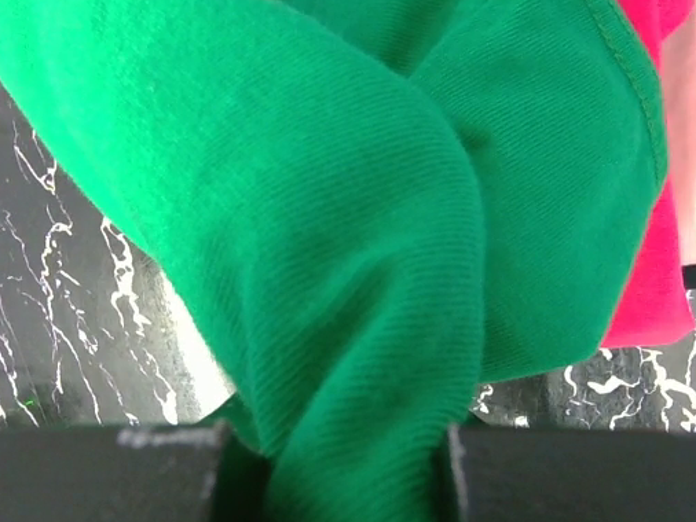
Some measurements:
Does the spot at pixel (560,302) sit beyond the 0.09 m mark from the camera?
yes
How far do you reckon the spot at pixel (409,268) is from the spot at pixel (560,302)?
0.050 m
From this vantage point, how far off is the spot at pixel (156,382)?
0.385 m
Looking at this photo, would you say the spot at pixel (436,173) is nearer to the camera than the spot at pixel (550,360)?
yes
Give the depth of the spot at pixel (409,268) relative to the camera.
0.080 m
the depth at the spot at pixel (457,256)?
0.082 m
